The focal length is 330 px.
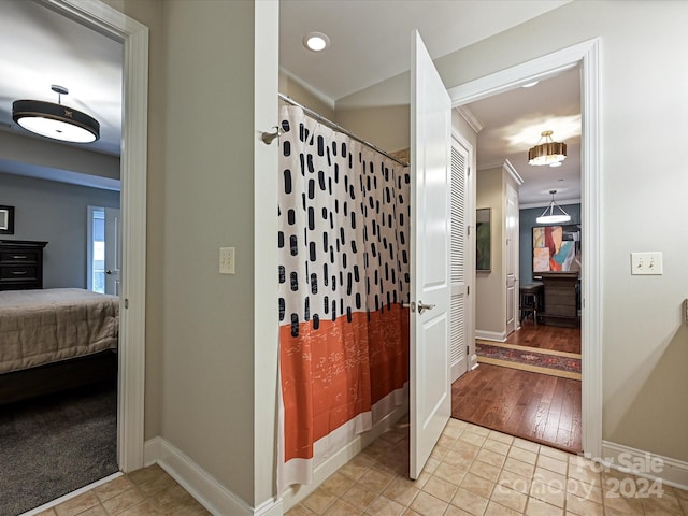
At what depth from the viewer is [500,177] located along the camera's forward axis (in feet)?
15.7

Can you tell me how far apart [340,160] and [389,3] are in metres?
1.06

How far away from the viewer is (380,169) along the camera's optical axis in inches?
89.9

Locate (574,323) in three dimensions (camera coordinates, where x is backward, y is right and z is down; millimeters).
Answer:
(-5766, 4090, 1153)

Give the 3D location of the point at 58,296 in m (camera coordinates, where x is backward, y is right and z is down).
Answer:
(-3.17, -2.78, 0.37)

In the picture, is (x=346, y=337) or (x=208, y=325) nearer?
(x=208, y=325)

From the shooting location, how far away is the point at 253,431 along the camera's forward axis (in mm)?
1309

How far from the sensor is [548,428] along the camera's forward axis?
223 cm

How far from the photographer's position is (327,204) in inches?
70.5

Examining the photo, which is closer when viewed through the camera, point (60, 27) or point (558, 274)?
point (60, 27)

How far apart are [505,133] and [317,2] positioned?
274cm

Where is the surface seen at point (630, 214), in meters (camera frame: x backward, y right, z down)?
(-1.78, 1.57, -0.24)

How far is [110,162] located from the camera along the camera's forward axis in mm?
4820

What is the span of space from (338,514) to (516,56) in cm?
282

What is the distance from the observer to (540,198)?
7328mm

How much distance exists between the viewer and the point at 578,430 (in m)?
2.20

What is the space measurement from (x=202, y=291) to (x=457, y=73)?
231cm

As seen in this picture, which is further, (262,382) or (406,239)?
(406,239)

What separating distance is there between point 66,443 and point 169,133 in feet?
6.43

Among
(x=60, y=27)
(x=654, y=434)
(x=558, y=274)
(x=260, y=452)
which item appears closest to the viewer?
(x=260, y=452)

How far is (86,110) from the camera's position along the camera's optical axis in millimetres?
3543

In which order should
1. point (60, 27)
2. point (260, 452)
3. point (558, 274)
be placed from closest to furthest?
1. point (260, 452)
2. point (60, 27)
3. point (558, 274)

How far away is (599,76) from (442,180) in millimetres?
997
